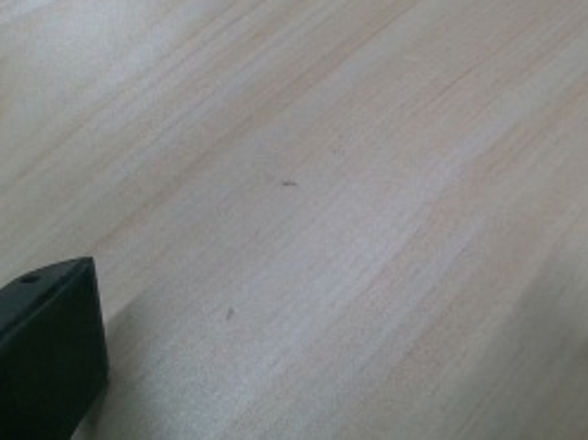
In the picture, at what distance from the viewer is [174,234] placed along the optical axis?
0.111m

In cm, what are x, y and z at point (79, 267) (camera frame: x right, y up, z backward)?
(-3.3, -0.7, -7.9)

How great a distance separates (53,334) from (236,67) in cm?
8.7

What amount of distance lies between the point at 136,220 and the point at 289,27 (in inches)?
2.70

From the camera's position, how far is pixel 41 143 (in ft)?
0.403

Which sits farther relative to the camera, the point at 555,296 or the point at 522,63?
the point at 522,63

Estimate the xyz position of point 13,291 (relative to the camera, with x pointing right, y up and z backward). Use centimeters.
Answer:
(-3.9, -1.0, -7.2)

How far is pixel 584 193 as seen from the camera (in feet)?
0.385

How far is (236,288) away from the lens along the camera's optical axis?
105 mm

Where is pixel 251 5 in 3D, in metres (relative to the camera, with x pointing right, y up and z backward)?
(-0.012, 0.060, -0.147)

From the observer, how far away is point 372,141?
0.124 meters

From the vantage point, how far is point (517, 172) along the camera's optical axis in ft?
0.395

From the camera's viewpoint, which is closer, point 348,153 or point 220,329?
point 220,329

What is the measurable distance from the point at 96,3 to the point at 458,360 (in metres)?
0.133

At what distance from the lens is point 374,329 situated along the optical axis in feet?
0.335

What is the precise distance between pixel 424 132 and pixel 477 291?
4.1 cm

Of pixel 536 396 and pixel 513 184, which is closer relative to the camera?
pixel 536 396

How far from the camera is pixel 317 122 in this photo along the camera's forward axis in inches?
4.98

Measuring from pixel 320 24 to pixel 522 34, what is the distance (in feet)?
0.182

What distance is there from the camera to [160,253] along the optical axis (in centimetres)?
10.9

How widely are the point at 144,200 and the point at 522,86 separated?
9.8 centimetres
